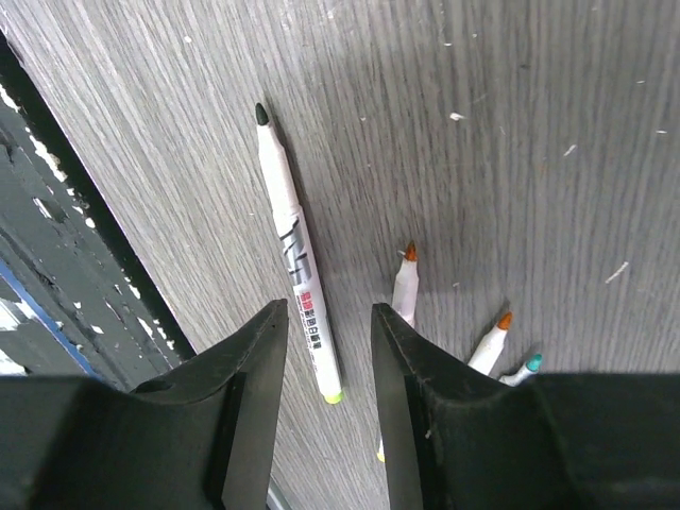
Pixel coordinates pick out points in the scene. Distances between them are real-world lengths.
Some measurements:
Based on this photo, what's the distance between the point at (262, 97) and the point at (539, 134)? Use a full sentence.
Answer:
Measured in 3D, the distance from the point at (262, 97) to the point at (539, 134) is 79 millimeters.
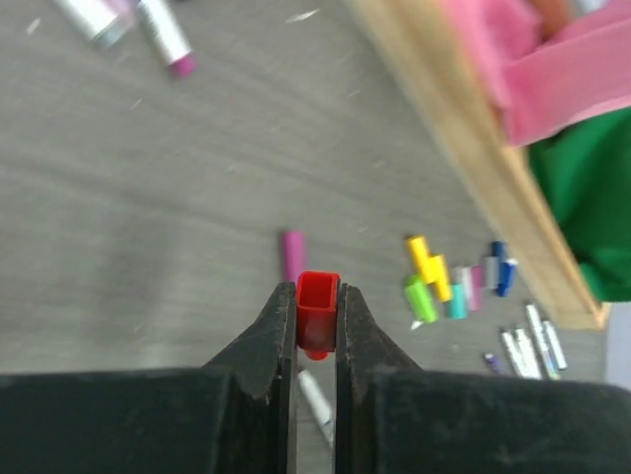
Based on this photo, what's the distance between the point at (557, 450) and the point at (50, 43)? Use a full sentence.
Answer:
Measured in 3D, the distance from the point at (557, 450) to the point at (50, 43) is 231 millimeters.
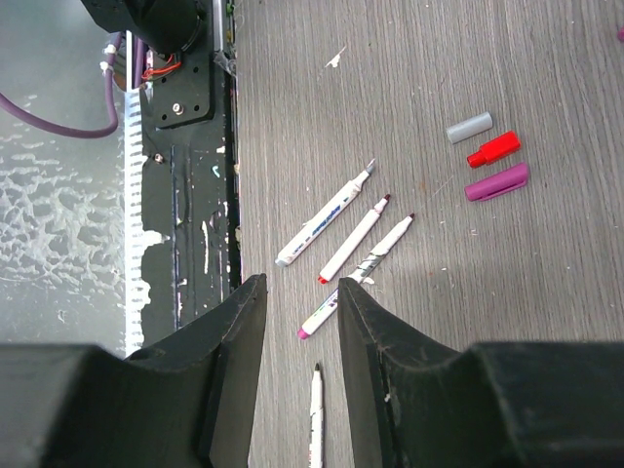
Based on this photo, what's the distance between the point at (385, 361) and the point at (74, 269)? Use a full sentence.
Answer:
Measured in 3D, the distance from the point at (385, 361) to the point at (74, 269) is 448 millimeters.
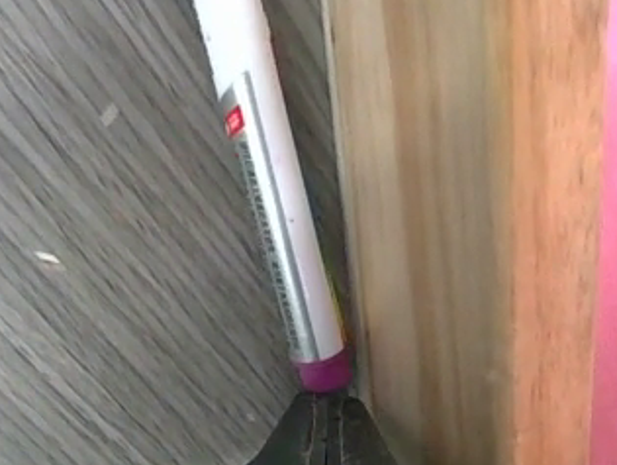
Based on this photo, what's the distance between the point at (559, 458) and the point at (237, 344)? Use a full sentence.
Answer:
Measured in 3D, the distance from the point at (559, 458) to the point at (237, 344) is 61 millimeters.
